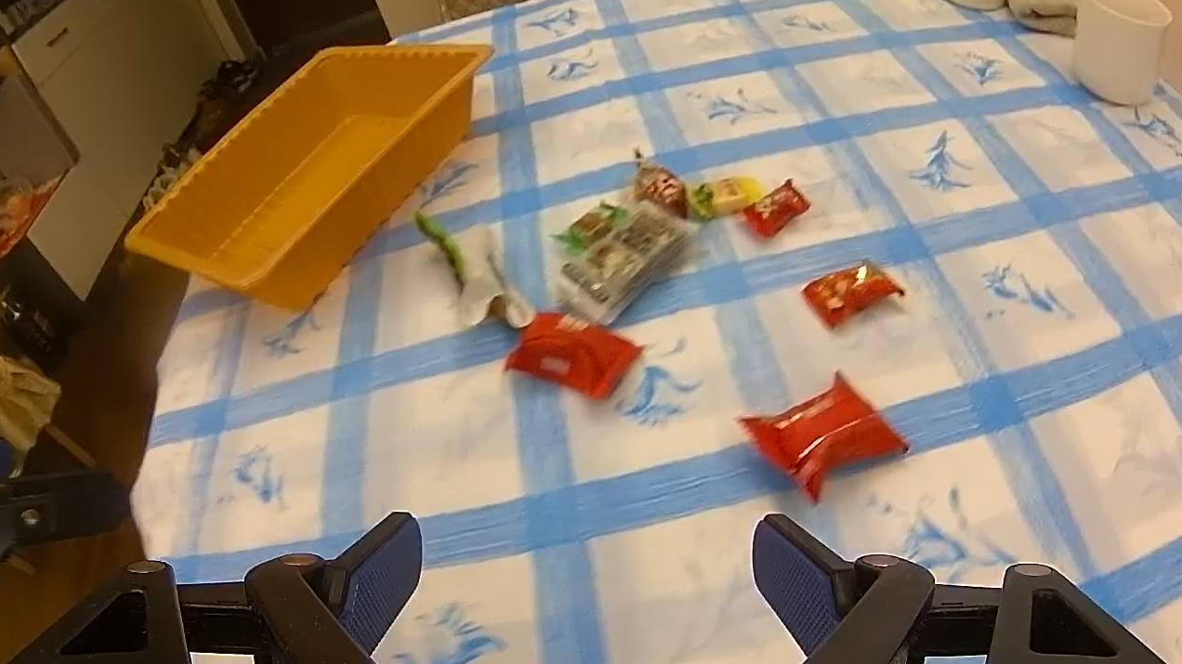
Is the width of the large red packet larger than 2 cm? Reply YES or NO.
YES
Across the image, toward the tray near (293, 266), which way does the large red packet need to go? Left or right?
Left
